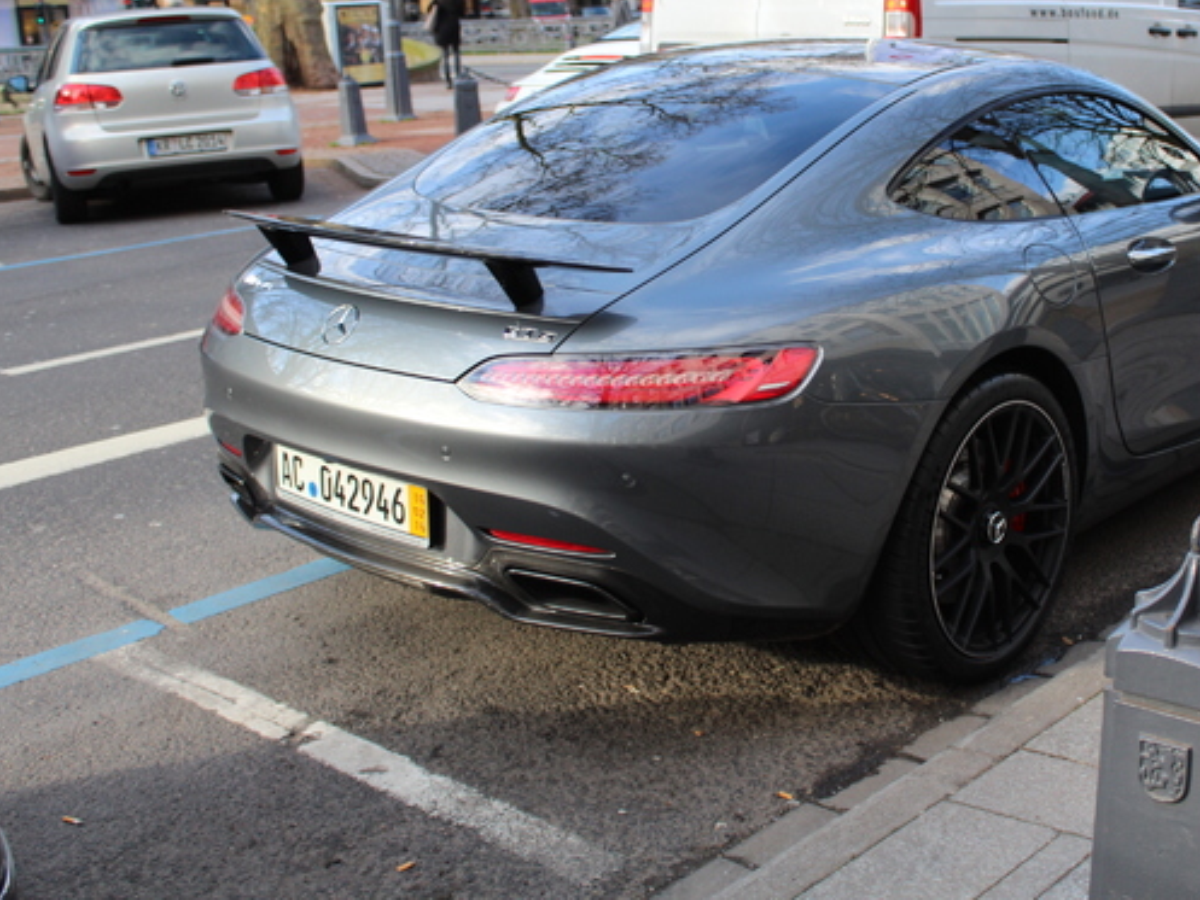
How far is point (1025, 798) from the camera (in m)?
3.05
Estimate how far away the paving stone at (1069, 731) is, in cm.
327.3
